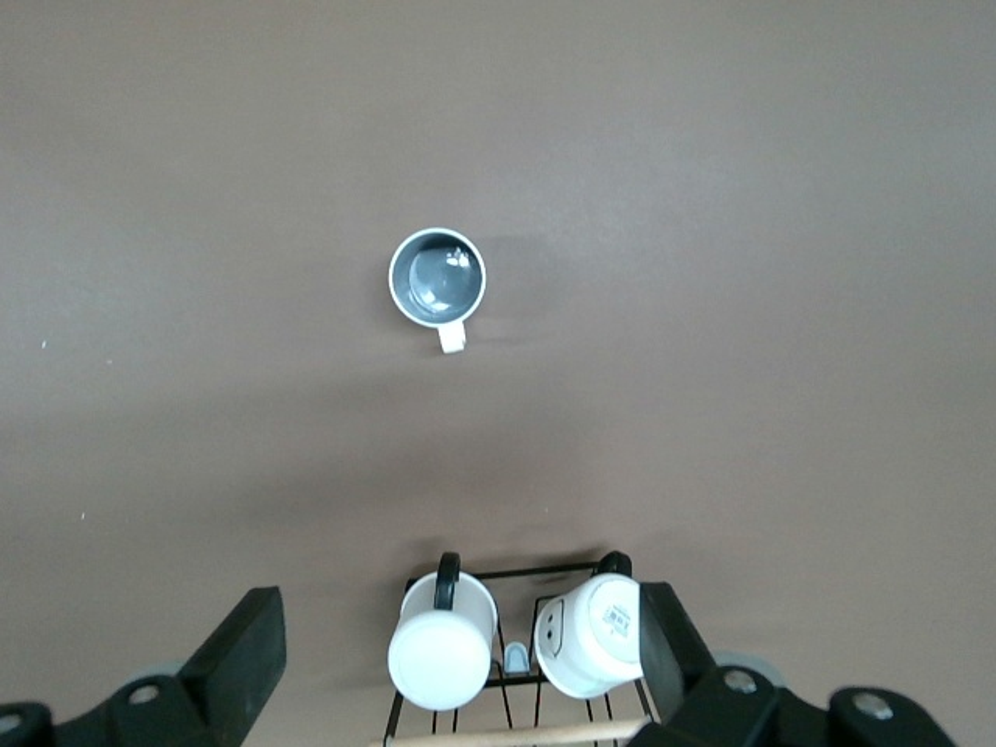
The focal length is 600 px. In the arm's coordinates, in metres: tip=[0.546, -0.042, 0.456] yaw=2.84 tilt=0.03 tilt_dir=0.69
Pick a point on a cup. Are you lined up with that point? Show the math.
Cup: pixel (444, 634)
Going straight down, the gripper lands at: (493, 371)
Error right in the image ≈ -0.041 m
Error up in the image ≈ -0.198 m
Image right, in the arm's axes = (cos(yaw), sin(yaw)) = (cos(2.84), sin(2.84)) = (-0.955, 0.297)
Image up, in the arm's axes = (-sin(yaw), cos(yaw)) = (-0.297, -0.955)
Move = error right × image right + error up × image up = -0.041 × (-0.955, 0.297) + (-0.198) × (-0.297, -0.955) = (0.098, 0.177) m
New position = tip + move = (0.546, -0.042) + (0.098, 0.177) = (0.644, 0.135) m
Length of the move = √(0.098² + 0.177²) = 0.202 m
Lined up (within 0.02 m)? 0.202 ≥ 0.02, so no
